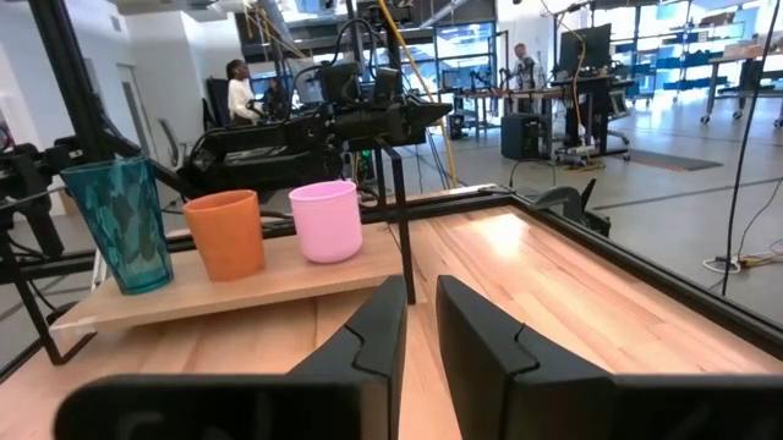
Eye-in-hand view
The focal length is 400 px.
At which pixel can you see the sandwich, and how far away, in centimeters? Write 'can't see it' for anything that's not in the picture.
can't see it
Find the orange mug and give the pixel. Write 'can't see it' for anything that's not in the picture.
(228, 232)
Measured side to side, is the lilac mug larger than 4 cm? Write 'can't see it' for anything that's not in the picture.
Yes
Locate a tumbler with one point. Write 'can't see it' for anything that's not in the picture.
(122, 226)
